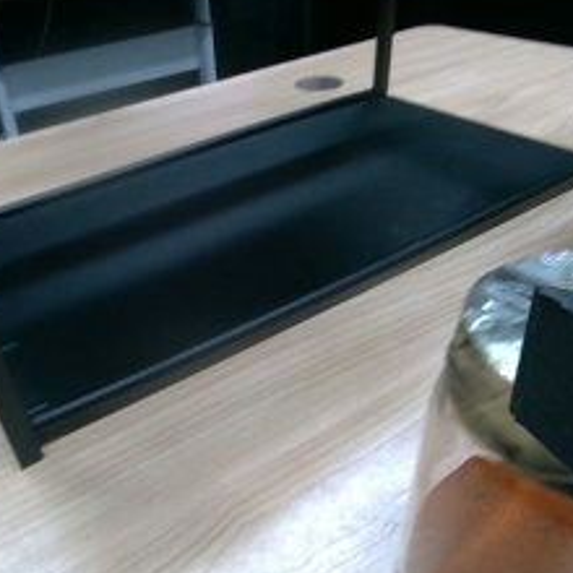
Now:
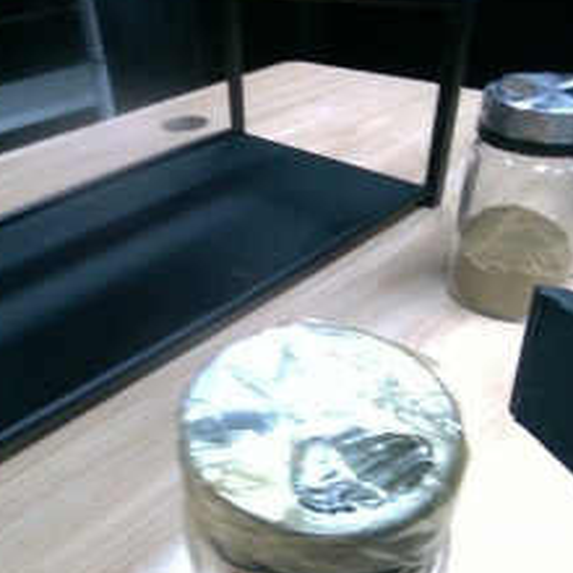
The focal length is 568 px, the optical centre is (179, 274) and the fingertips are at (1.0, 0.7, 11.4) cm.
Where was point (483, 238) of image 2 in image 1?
out of view
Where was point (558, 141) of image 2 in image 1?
out of view
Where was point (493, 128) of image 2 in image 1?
out of view
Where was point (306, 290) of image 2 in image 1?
[465, 253]
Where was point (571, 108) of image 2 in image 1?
out of view
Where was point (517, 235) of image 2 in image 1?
out of view
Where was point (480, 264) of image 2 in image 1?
out of view
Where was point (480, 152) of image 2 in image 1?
out of view
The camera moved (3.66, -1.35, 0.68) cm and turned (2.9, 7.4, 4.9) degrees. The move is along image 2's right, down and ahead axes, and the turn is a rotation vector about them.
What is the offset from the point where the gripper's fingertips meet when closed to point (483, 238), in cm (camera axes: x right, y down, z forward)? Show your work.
In image 1: out of view, so can't triangulate
Depth ≈ 22.8 cm
Right of the camera = (x - centre x) · depth / focal length = (483 - 179) · 22.8 / 568 = 12.2 cm
Down from the camera = (y - centre y) · depth / focal length = (238 - 274) · 22.8 / 568 = -1.4 cm
From the fingertips = (right, down, depth) - fingertips = (12.2, -1.4, 22.8) - (1.0, 0.7, 11.4) = (11.2, -2.1, 11.4) cm
Between the fingers? no
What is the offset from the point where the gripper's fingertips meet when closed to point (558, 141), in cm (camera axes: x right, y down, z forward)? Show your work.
In image 1: out of view, so can't triangulate
Depth ≈ 19.3 cm
Right of the camera = (x - centre x) · depth / focal length = (558 - 179) · 19.3 / 568 = 12.9 cm
Down from the camera = (y - centre y) · depth / focal length = (141 - 274) · 19.3 / 568 = -4.5 cm
From the fingertips = (right, down, depth) - fingertips = (12.9, -4.5, 19.3) - (1.0, 0.7, 11.4) = (11.9, -5.2, 7.9) cm
Between the fingers? no
